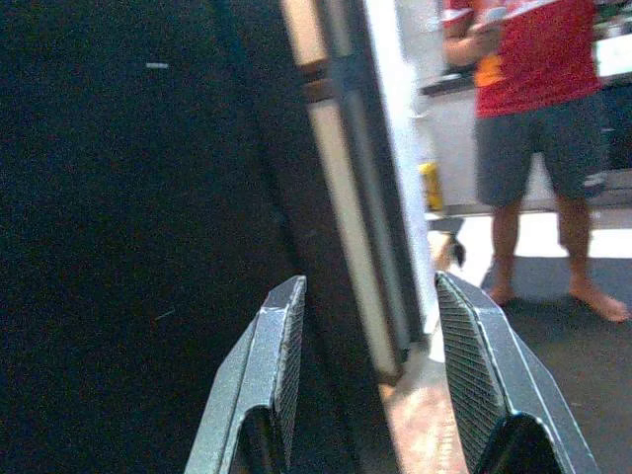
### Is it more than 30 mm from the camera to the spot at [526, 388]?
yes

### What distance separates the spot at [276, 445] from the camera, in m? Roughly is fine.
Its depth is about 0.07 m.

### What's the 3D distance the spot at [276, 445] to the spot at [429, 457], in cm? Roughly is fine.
It comes to 110 cm.

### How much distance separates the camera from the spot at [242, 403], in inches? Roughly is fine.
Its depth is about 3 in.

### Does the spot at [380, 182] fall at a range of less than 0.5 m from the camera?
no

